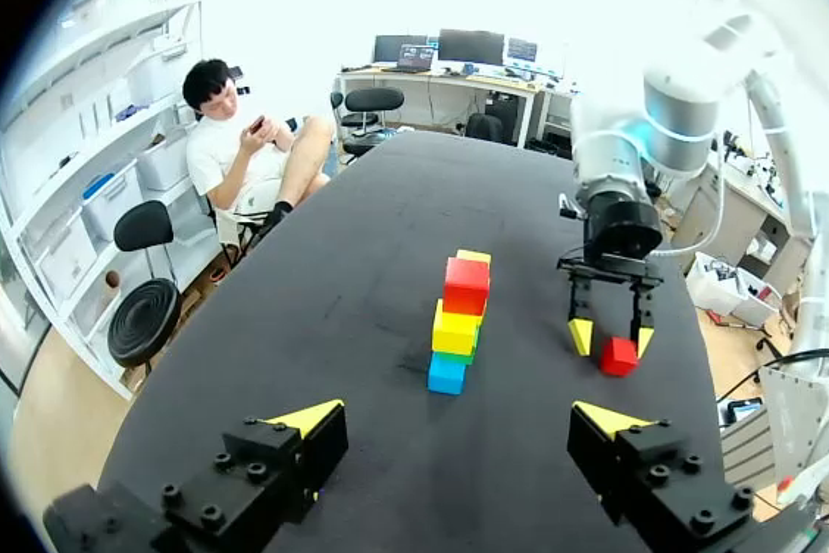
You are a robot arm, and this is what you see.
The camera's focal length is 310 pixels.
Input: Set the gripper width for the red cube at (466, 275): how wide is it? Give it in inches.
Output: Approx. 1.2 in.
